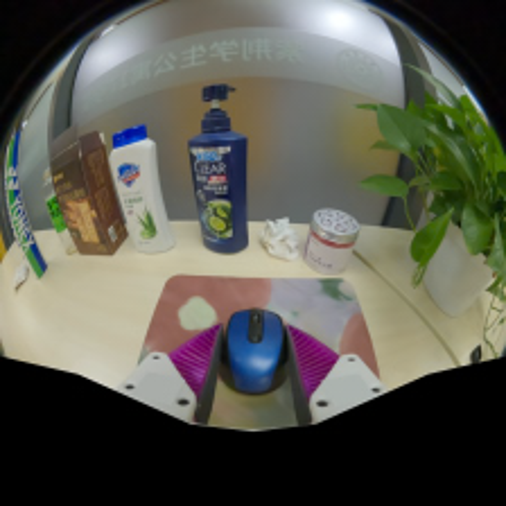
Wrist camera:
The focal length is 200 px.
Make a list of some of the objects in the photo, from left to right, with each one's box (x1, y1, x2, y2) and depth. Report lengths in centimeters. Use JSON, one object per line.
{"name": "white bottle", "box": [111, 124, 176, 253], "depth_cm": 20.8}
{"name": "mouse pad", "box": [140, 276, 380, 429], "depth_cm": 21.8}
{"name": "dark blue shampoo bottle", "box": [187, 84, 248, 253], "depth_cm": 20.8}
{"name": "crumpled white tissue", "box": [260, 219, 298, 260], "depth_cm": 28.9}
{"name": "round jar", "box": [305, 208, 359, 276], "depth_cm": 23.0}

